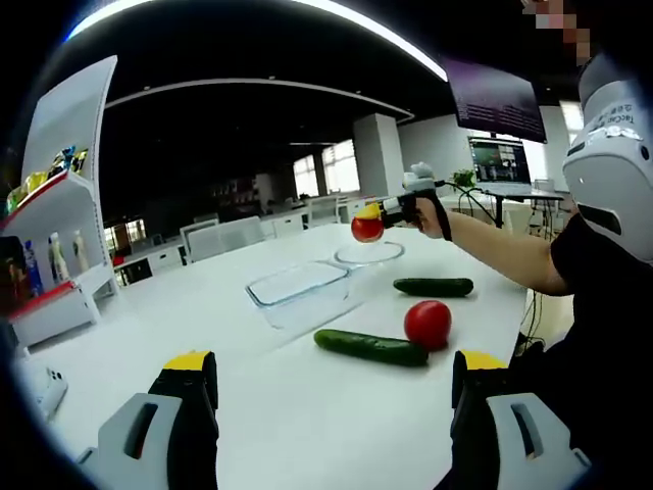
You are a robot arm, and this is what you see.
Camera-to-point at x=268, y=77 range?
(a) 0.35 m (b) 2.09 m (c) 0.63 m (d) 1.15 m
(b) 2.09 m
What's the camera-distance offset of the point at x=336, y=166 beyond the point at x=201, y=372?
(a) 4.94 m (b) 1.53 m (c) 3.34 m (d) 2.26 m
(a) 4.94 m
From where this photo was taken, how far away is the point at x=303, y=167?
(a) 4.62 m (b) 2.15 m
(a) 4.62 m
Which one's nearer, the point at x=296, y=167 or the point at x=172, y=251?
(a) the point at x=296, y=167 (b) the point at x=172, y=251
(b) the point at x=172, y=251
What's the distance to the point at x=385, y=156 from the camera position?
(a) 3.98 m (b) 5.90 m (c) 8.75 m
(a) 3.98 m
